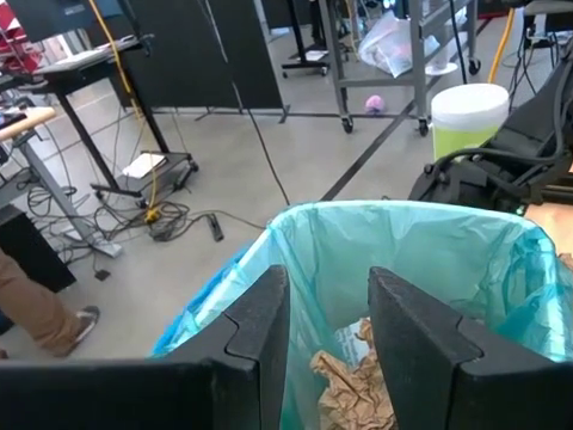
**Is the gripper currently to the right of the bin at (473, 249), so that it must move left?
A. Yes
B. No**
B

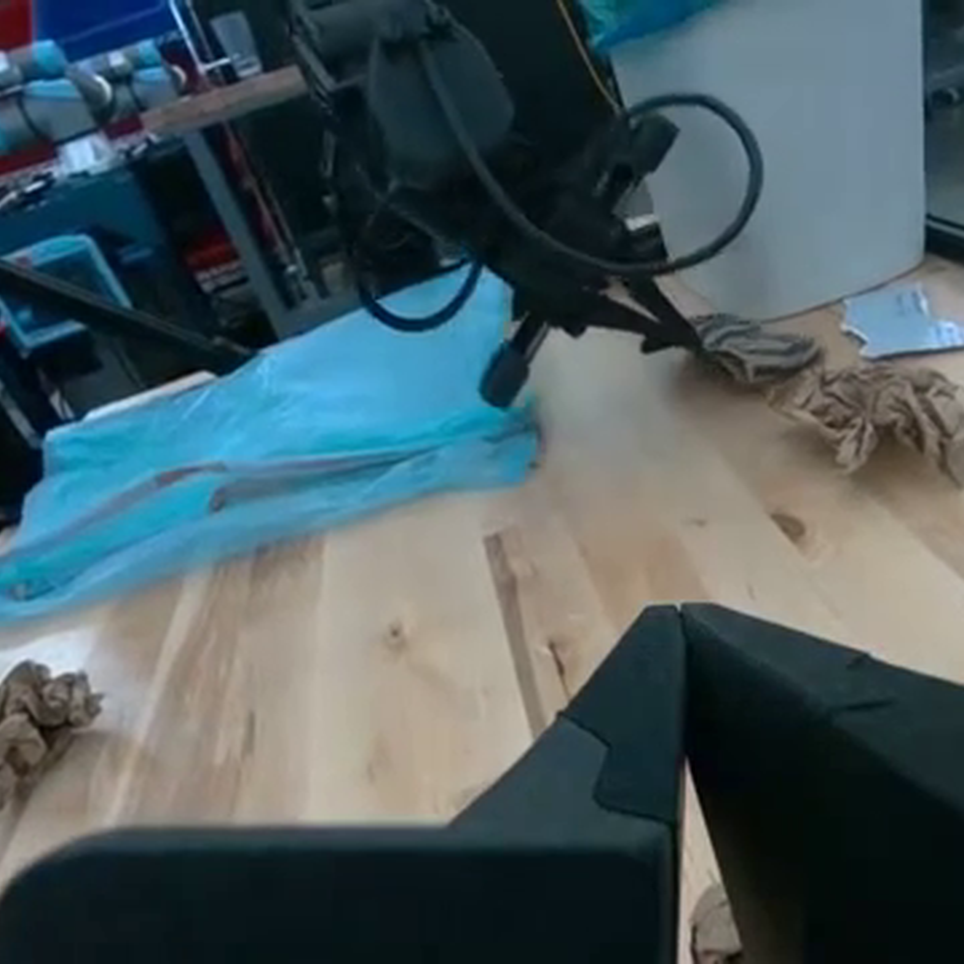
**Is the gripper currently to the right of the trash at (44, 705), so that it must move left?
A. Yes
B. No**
A

